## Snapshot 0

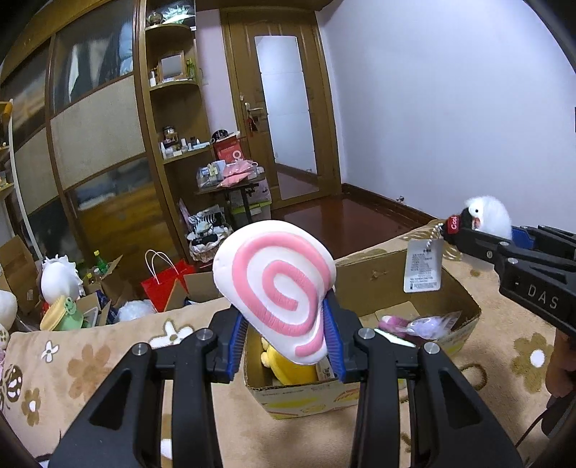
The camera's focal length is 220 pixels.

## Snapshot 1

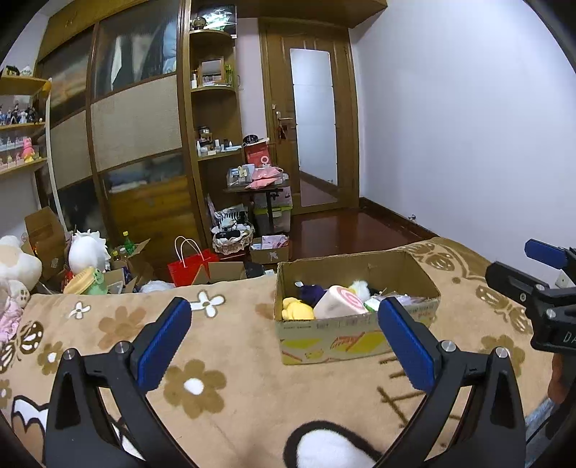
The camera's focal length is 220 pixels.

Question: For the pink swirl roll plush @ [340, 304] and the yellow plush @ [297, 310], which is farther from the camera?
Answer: The yellow plush, it's more distant.

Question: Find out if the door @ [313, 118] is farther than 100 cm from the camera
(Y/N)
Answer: Y

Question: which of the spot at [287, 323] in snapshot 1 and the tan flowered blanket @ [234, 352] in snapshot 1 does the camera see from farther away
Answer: That's the tan flowered blanket @ [234, 352] in snapshot 1.

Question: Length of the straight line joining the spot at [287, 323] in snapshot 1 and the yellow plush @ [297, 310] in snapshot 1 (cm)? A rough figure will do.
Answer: Just about 7 cm.

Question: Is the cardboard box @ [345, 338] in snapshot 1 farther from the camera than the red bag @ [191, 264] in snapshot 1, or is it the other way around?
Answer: The red bag is further away.

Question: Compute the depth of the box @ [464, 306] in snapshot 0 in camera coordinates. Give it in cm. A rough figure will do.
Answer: 18 cm.

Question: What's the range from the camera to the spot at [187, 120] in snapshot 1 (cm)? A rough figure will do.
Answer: About 108 cm.

